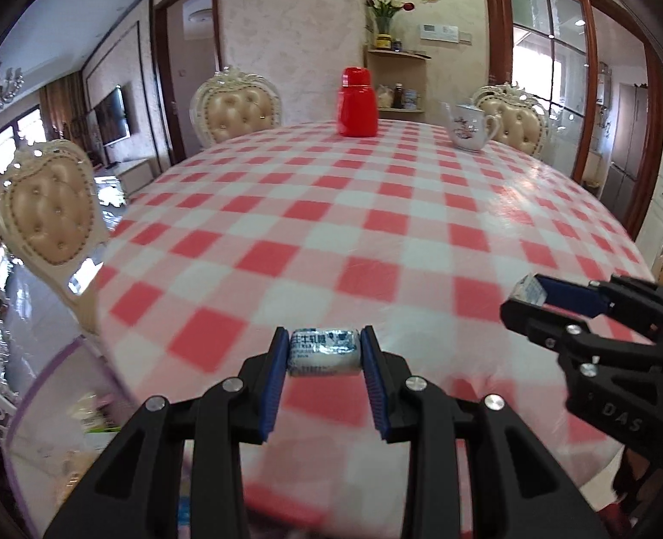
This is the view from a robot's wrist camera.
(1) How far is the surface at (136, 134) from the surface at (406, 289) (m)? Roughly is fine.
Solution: approx. 3.51 m
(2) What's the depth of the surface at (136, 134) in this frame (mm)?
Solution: approx. 2217 mm
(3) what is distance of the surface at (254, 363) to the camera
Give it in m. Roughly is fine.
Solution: approx. 0.09 m
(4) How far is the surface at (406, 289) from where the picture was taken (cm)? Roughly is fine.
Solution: approx. 24 cm
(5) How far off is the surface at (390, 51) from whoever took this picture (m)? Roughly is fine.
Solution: approx. 1.07 m
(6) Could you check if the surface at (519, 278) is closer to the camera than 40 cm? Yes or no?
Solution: yes
